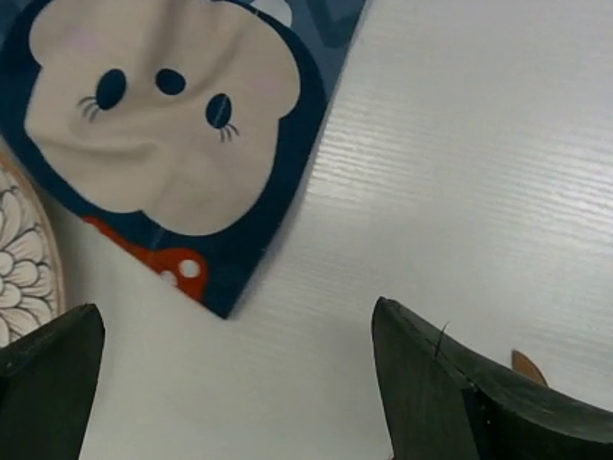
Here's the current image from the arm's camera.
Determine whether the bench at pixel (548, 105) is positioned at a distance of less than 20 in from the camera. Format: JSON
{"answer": true}
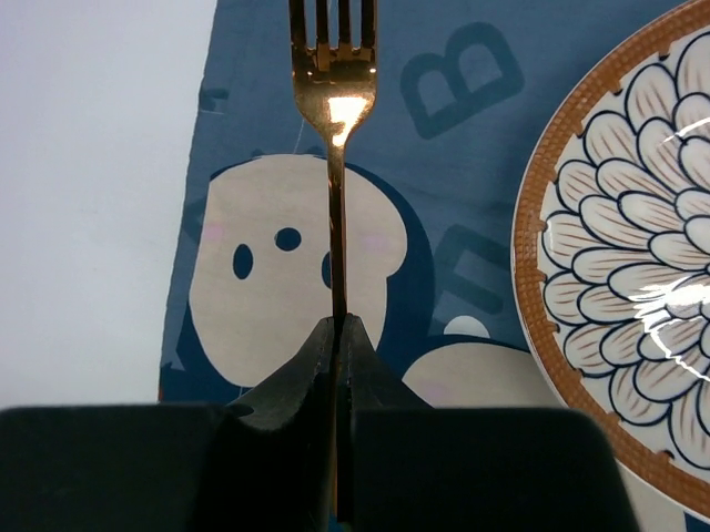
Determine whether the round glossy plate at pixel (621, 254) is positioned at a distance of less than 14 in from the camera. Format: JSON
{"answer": true}
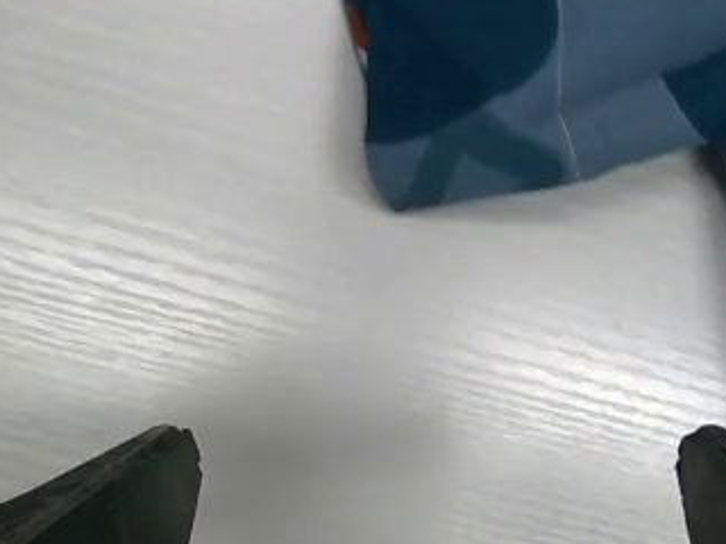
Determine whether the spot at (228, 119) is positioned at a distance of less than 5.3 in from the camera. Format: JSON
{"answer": false}
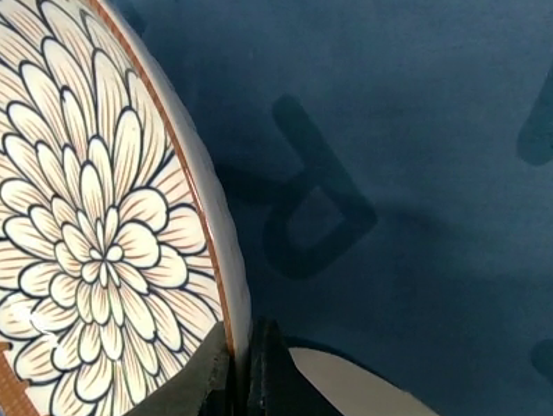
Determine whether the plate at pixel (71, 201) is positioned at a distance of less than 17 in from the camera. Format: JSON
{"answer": true}
